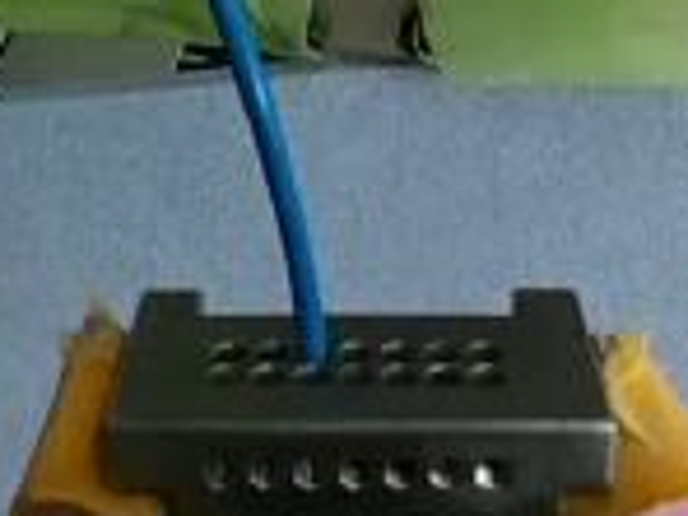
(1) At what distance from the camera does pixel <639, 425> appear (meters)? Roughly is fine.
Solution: 0.12 meters
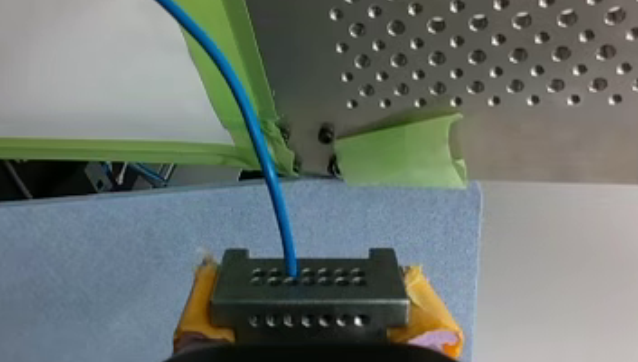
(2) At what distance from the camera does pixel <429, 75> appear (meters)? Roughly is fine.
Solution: 0.31 meters
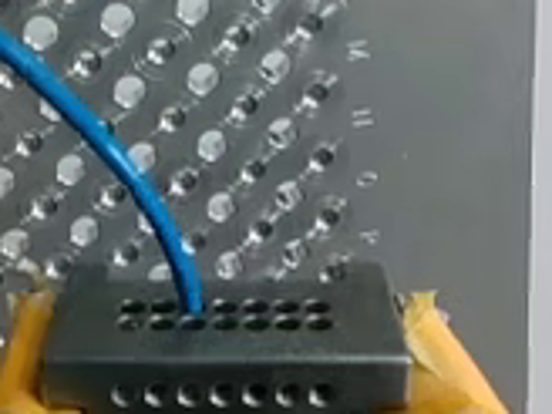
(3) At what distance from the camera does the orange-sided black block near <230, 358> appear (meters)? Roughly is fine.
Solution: 0.11 meters
